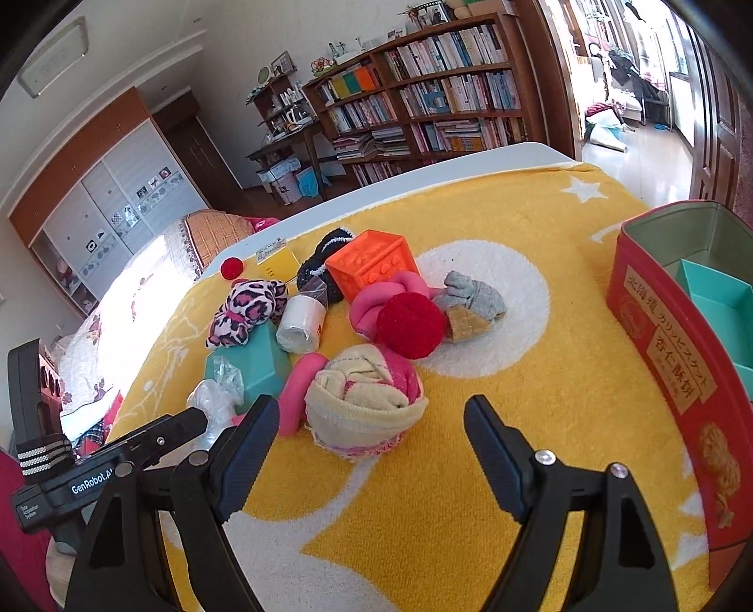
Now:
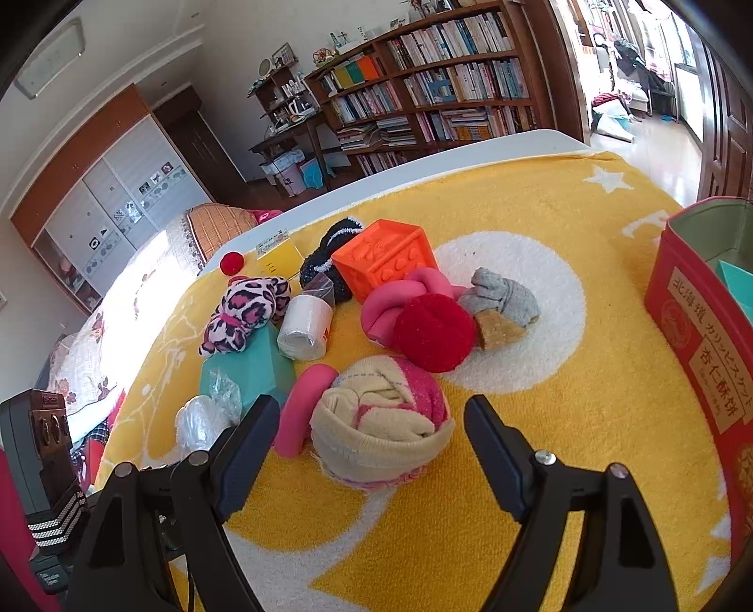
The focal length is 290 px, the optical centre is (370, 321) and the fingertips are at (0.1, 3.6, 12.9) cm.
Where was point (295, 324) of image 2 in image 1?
[293, 320]
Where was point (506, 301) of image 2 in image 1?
[473, 298]
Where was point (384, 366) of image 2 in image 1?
[368, 352]
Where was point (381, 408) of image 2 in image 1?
[363, 383]
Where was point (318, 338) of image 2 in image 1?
[312, 333]
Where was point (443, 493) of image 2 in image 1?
[418, 461]
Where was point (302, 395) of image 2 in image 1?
[298, 379]
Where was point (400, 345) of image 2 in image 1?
[382, 335]
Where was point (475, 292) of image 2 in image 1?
[446, 292]
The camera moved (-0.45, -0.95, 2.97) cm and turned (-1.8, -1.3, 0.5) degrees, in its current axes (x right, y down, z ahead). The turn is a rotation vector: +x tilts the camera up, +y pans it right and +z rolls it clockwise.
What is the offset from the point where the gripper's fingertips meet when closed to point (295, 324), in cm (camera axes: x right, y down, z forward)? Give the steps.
In image 1: (293, 320)
Lens distortion: small
With the camera's turn undone = (293, 320) rotated by (1.8, 1.3, -0.5) degrees = (300, 312)
Disparity in y = 312 - 324 = -12 px
Pixels from centre = 312 - 321 = -9 px
Depth = (focal length * move down - pixels from centre * move ahead) / disparity = (290 * (-0.95) - (-9) * 2.97) / (-12) = (-275.5 - (-26.73)) / (-12) = -248.77 / (-12) = 20.7 cm
Right of the camera = (x - centre x) * depth / focal length = (295 - 370) * 20.7 / 290 = -5.4 cm
Down from the camera = (y - centre y) * depth / focal length = (324 - 321) * 20.7 / 290 = 0.2 cm
From the fingertips = (right, down, depth) - fingertips = (-5.4, 0.2, 20.7) - (0.1, 3.6, 12.9) = (-5.5, -3.4, 7.8) cm
If I closed now, would that point be between the fingertips? no
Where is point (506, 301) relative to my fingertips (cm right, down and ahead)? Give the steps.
In image 1: (473, 298)
Lens distortion: too large to triangulate
Depth by eye ≈ 14.4 cm
Right of the camera ≈ 7.4 cm
Down from the camera ≈ -1.1 cm
From the fingertips = (right, down, depth) - fingertips = (7.4, -1.1, 14.4) - (0.1, 3.6, 12.9) = (7.3, -4.7, 1.5) cm
If I closed now, would that point be between the fingertips? no
